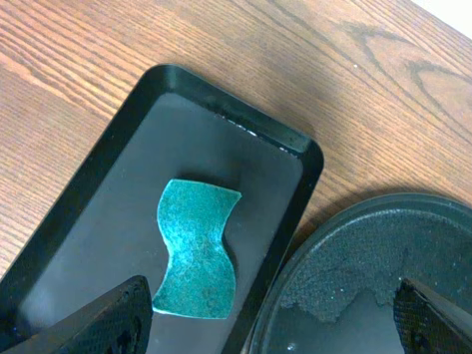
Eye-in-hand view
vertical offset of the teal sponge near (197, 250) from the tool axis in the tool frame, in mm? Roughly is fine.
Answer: Down: 106mm.
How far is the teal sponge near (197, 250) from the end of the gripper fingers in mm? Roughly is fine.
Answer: Around 197mm.
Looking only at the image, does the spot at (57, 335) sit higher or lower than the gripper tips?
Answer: Lower.
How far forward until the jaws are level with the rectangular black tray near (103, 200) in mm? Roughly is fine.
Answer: Around 187mm.
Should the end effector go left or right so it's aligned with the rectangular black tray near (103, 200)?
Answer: Left.
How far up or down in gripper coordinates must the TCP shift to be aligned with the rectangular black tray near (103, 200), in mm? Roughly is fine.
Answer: Down: 76mm.
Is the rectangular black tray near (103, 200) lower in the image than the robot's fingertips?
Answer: No.
